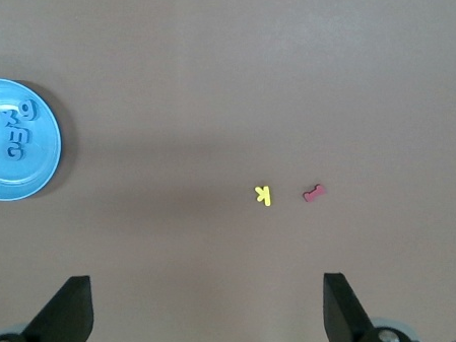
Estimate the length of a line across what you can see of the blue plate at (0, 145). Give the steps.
Physical span ≈ 19.7 cm
Endpoints: (0, 79), (0, 200)
Span in pixels = 200 - 79 = 121 px
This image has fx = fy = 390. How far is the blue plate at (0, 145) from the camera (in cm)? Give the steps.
Depth = focal length * physical span / span in pixels = 390 * 19.7 / 121 = 63.5 cm
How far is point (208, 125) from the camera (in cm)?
63.1
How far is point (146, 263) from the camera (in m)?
0.674
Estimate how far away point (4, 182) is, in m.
0.647
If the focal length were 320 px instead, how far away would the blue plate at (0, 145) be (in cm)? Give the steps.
Depth = focal length * physical span / span in pixels = 320 * 19.7 / 121 = 52.1 cm
